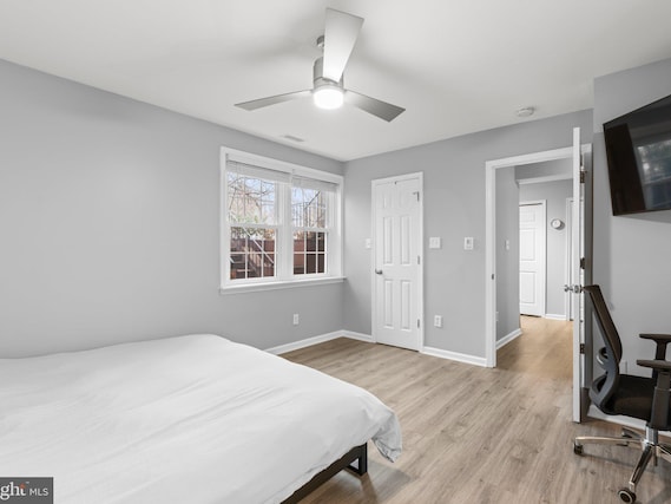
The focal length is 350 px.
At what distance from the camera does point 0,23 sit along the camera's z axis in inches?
80.7

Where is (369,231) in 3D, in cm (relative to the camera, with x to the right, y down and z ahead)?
(47, -27, 472)

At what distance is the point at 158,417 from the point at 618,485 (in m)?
2.32

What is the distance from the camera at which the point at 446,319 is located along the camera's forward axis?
397cm

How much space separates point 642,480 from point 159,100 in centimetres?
422

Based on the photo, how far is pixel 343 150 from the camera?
4440mm

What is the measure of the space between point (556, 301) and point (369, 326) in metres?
3.64

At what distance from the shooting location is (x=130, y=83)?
2735 millimetres

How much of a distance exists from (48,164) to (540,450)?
152 inches

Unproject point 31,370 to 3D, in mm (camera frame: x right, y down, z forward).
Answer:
(-1835, 713, 2186)

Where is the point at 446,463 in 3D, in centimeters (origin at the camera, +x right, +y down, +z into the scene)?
(65, 124, 202)

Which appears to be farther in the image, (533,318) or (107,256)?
(533,318)

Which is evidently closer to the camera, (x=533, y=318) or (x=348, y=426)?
(x=348, y=426)

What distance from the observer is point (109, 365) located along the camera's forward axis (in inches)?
90.5

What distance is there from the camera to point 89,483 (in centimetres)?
112

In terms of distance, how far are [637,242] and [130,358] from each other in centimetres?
359

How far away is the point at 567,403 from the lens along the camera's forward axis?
107 inches

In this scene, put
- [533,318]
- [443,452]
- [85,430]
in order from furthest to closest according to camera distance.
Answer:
1. [533,318]
2. [443,452]
3. [85,430]

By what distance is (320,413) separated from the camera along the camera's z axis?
64.2 inches

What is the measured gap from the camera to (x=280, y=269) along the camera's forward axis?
4.30m

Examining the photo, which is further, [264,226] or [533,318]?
[533,318]

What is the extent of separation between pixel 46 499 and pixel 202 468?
0.42 m

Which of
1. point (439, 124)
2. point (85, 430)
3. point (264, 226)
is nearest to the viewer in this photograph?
point (85, 430)
